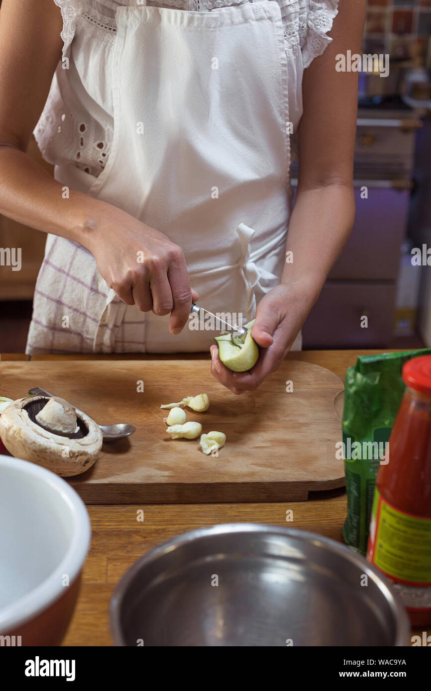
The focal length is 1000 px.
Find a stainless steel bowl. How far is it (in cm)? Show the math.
Pixel: (254, 593)
Opposite edges: (115, 591), (399, 600)
Size in pixels = √((399 - 115)² + (600 - 591)²) = 284 px
True size ≈ 25.8 cm
Depth = focal length · true size / size in pixels = 1000 · 25.8 / 284 = 90.8 cm
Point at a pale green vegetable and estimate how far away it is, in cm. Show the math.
Pixel: (238, 350)
Opposite edges: (230, 331), (243, 371)
Size in pixels = √((243 - 230)² + (371 - 331)²) = 42 px
True size ≈ 5.2 cm
Depth = focal length · true size / size in pixels = 1000 · 5.2 / 42 = 123.8 cm
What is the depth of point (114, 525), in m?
1.07
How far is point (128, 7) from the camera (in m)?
1.29
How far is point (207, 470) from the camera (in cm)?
115.5
